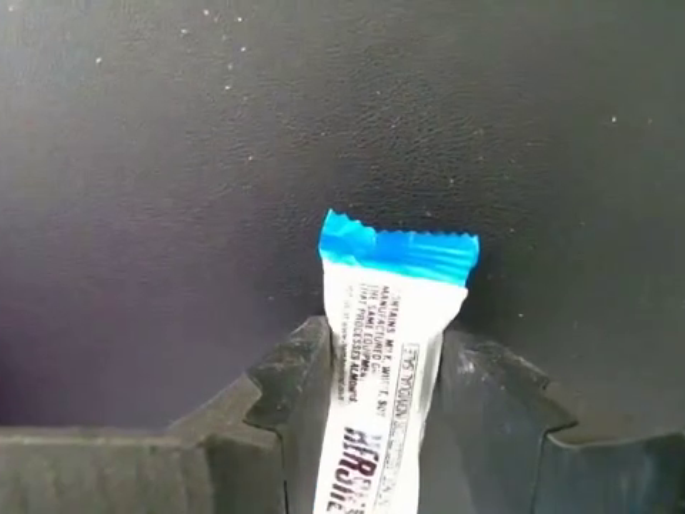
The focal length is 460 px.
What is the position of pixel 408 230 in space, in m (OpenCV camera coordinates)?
(0.014, -0.006, 0.097)

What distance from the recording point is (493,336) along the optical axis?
4.03 inches

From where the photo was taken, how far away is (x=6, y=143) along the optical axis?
0.338 feet

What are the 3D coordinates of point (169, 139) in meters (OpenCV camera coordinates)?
(-0.037, -0.025, 0.098)

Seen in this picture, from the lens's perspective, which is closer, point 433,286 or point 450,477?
point 433,286

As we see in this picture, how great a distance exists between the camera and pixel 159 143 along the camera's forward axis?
0.324ft

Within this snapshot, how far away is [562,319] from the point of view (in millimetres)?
100

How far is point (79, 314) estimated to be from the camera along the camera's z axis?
0.112 metres

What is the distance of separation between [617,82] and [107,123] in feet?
0.337

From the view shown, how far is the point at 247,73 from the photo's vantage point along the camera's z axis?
0.093 meters

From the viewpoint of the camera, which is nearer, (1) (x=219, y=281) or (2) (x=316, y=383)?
(2) (x=316, y=383)

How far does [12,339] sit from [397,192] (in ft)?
0.338

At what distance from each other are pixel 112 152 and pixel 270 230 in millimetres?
38

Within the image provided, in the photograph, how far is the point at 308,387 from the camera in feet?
0.243

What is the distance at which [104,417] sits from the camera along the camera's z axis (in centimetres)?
12.1

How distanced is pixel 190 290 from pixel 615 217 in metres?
0.093
